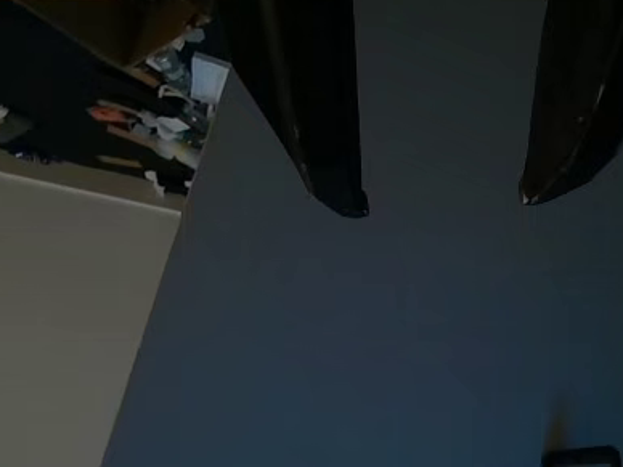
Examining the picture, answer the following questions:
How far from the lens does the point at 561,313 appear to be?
15.63 inches

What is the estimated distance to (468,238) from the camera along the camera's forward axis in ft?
1.337

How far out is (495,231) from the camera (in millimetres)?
410

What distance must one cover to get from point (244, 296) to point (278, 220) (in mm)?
51

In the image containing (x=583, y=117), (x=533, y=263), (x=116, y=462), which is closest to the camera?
(x=583, y=117)

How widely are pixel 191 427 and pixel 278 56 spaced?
314 millimetres

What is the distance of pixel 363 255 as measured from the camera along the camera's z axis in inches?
15.67

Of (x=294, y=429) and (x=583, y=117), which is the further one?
(x=294, y=429)

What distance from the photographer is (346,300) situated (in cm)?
38.9

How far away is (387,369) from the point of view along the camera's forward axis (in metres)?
0.377

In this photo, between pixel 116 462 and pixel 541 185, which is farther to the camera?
pixel 116 462

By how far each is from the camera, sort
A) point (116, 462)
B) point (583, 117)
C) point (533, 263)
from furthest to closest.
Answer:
point (533, 263)
point (116, 462)
point (583, 117)

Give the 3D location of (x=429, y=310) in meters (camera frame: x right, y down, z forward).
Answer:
(0.073, 0.048, 0.391)

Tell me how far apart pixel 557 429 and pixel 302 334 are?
0.168 metres

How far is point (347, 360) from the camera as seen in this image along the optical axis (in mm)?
377

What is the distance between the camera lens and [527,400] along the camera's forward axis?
37.7 centimetres

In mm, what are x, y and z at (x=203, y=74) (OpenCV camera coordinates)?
(-235, -349, 1499)

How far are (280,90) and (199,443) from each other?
1.015ft

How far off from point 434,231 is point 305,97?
334mm

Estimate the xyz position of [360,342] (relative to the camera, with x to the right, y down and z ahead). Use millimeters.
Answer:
(30, 65, 381)

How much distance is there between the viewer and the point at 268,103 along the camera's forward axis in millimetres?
85

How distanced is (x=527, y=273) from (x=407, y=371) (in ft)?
0.341

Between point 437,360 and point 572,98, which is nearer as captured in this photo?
point 572,98
